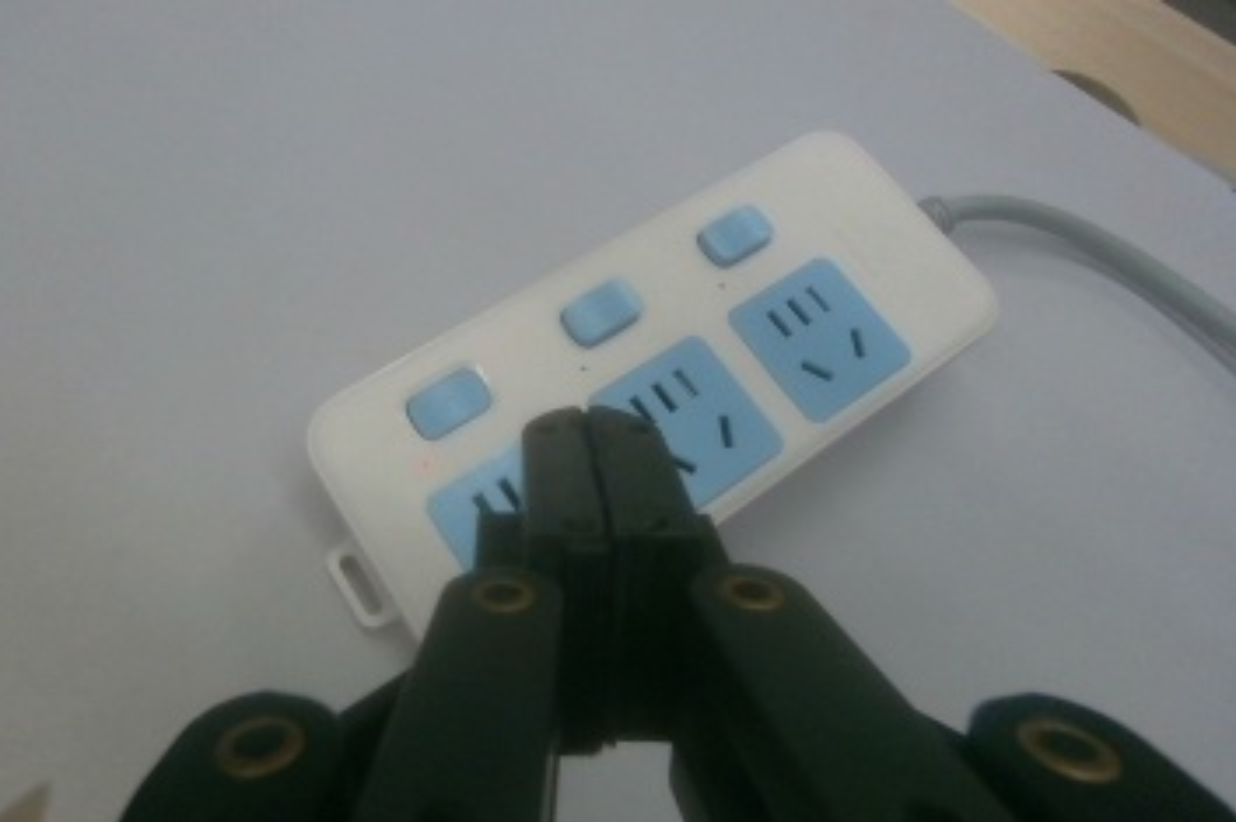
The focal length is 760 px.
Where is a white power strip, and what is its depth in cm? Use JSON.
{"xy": [747, 323], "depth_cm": 18.3}
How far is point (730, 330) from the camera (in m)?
0.182
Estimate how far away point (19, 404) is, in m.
0.193
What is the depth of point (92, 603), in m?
0.178
